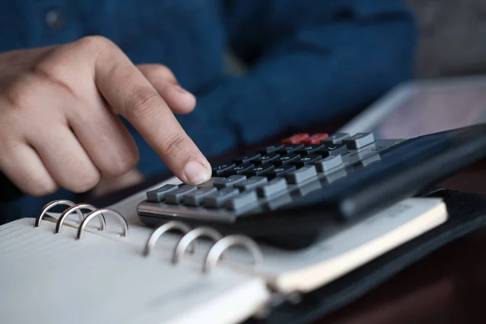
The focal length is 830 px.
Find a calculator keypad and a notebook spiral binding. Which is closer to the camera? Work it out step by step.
Calculator keypad: pixel (268, 176), depth ~ 33.5 cm
Notebook spiral binding: pixel (157, 233), depth ~ 29.5 cm
Comparison: 29.5 < 33.5
Closer: notebook spiral binding
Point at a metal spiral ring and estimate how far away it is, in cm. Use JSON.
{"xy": [226, 245], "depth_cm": 27.0}
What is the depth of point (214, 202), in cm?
31.1
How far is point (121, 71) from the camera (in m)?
0.427
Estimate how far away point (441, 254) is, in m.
0.310
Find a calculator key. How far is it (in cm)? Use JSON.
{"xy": [219, 198], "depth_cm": 31.1}
